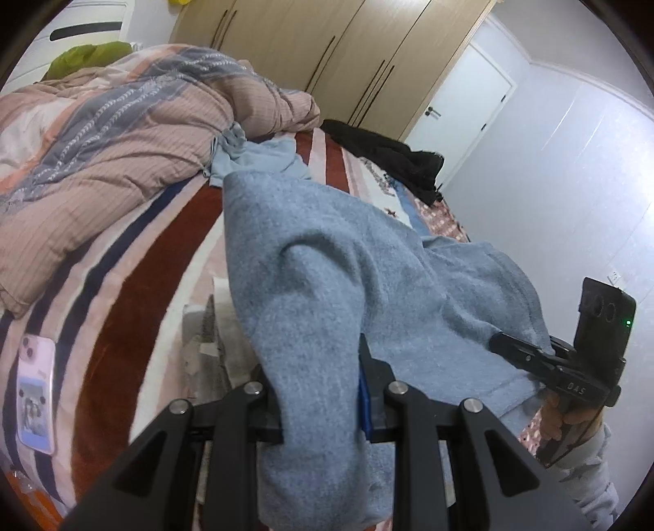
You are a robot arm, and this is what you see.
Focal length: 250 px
> I'd like the distance from the camera to the surface at (478, 464).
4.2 centimeters
> Say which is more distant from the camera: the surface at (272, 208) or the surface at (296, 78).
the surface at (296, 78)
> Is the striped bed blanket at (135, 261) further away from the camera than the surface at (275, 366)? Return a boolean.
true
> how far between the striped bed blanket at (135, 261) and the surface at (478, 464)
39.7 centimeters
> What depth would a depth sensor at the camera report for the surface at (493, 167)?
203.9 centimeters
> Report the point-to-point distance between the surface at (275, 366) and the surface at (272, 208).
6.5 centimeters
> The surface at (306, 195) is how far from the camera?
12.8 centimeters
> Estimate how far from the lens the surface at (265, 134) is.
70.5 centimeters
